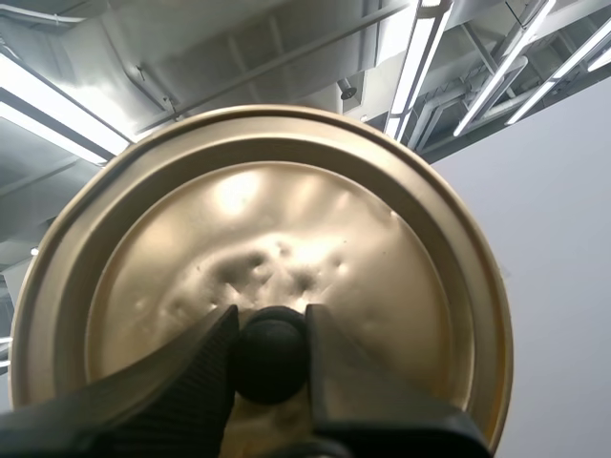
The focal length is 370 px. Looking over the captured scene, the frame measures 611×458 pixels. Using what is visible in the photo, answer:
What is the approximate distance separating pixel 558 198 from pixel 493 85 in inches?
113.90

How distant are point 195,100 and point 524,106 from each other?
11.509 ft

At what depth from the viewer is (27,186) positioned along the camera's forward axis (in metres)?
2.512

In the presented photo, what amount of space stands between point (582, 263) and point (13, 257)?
372.4 cm

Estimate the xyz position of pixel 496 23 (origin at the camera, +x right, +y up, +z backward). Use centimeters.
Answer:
(145.6, 156.6, -287.6)

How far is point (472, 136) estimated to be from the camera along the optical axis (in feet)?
14.438

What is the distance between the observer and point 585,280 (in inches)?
28.10

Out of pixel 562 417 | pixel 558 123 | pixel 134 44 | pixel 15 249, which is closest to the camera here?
pixel 562 417

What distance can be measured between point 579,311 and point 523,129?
0.418 m

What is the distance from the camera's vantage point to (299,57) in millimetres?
2057

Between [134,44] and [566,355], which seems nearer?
[566,355]

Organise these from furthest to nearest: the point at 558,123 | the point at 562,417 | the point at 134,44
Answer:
the point at 134,44, the point at 558,123, the point at 562,417

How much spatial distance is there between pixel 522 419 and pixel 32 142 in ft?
8.875

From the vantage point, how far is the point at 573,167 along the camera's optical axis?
31.06 inches

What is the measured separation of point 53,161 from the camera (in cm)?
241.2

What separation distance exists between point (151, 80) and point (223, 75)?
0.375 m

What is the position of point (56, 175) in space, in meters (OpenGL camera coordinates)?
(-1.721, 0.332, -2.507)

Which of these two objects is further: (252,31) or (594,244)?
(252,31)

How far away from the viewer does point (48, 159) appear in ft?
7.805

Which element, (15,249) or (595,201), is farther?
(15,249)

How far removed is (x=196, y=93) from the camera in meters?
2.074

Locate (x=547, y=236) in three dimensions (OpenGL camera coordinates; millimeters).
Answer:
(493, -26, -767)

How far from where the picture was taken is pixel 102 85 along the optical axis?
6.135 ft
